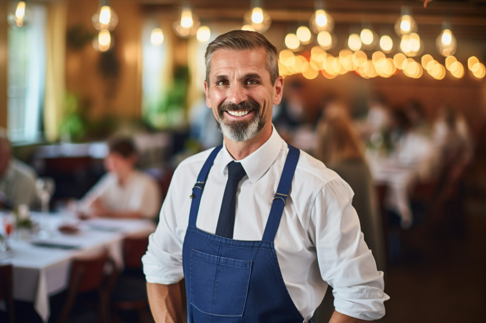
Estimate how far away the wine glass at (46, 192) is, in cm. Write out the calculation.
Endpoints: (45, 177), (45, 212)
True size ~ 26.2 cm
Size in pixels = 212 - 177 = 35 px
Focal length ~ 530 px
Depth = focal length * true size / size in pixels = 530 * 26.2 / 35 = 396.7 cm
